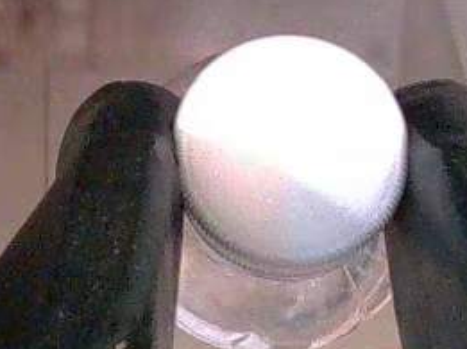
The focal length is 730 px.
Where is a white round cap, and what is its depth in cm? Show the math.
Position in the image: (290, 169)
Edges: (290, 36), (290, 267)
Apparent size = 267 − 36 = 231 px
Actual size ≈ 2.7 cm
Depth = focal length × actual size ÷ apparent size = 730 × 2.7 ÷ 231 = 8.5 cm
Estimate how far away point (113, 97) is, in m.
0.09
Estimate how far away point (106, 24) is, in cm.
85.8
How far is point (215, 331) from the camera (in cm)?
11.2
